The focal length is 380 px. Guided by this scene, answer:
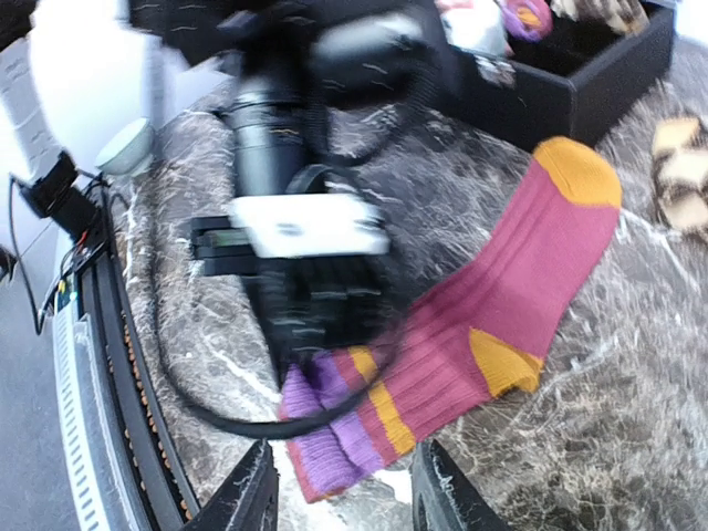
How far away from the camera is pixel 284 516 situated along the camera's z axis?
0.581ft

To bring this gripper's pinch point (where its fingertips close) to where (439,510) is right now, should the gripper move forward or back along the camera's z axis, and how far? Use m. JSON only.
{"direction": "back", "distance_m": 0.024}

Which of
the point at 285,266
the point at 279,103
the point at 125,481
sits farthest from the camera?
the point at 125,481

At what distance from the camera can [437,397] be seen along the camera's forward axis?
0.608 ft

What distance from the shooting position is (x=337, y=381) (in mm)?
212

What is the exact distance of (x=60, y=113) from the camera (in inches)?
20.60

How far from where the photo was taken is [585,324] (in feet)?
0.587

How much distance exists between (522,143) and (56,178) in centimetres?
53.4

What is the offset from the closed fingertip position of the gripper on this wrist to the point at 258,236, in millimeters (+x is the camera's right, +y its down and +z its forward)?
(-27, -61, 25)

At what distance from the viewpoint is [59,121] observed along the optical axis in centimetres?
53.0

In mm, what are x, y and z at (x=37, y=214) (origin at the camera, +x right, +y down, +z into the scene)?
(-413, -70, 392)

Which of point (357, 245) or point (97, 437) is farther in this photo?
point (97, 437)

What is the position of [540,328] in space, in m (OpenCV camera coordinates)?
(0.106, 0.033, 0.184)

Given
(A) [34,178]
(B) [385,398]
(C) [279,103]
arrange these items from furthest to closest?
1. (A) [34,178]
2. (B) [385,398]
3. (C) [279,103]

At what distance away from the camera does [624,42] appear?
0.197 m

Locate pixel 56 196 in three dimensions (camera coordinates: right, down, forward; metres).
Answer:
(-0.386, -0.094, 0.404)

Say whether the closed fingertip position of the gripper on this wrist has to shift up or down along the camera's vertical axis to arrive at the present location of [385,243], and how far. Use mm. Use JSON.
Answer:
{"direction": "up", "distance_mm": 59}

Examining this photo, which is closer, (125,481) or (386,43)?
(386,43)

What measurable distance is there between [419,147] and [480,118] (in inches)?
2.32

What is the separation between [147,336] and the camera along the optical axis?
300 millimetres

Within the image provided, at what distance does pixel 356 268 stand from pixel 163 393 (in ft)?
0.743

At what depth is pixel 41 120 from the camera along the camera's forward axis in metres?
0.318

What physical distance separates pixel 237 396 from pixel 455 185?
0.710ft

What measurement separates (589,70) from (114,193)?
630mm

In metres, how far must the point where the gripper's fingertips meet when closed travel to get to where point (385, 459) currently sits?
0.100

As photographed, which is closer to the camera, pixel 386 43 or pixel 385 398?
pixel 386 43

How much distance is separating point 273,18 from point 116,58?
0.612 meters
